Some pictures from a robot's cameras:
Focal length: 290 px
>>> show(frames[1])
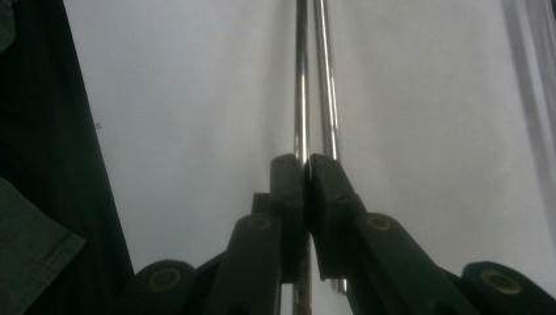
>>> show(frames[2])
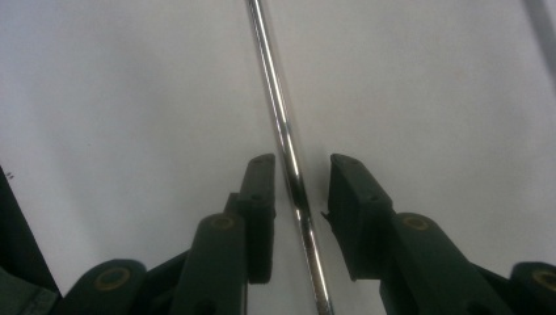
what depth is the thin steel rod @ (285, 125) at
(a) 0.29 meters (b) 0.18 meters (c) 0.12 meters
c

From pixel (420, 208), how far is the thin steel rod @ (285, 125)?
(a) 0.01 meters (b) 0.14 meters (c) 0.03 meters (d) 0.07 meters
d

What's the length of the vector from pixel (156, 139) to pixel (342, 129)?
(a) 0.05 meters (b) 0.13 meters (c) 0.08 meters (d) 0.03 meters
c

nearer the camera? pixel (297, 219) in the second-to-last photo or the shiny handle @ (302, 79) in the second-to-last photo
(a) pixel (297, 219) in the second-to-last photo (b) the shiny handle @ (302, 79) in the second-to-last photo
a

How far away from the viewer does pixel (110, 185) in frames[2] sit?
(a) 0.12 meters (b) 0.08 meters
a

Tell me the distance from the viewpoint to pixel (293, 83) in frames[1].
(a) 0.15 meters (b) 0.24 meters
a

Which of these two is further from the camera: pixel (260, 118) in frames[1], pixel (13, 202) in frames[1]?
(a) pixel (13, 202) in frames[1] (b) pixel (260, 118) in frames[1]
a

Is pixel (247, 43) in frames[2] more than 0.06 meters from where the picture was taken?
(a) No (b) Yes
b

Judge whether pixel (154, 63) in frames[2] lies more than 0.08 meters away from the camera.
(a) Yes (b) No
a

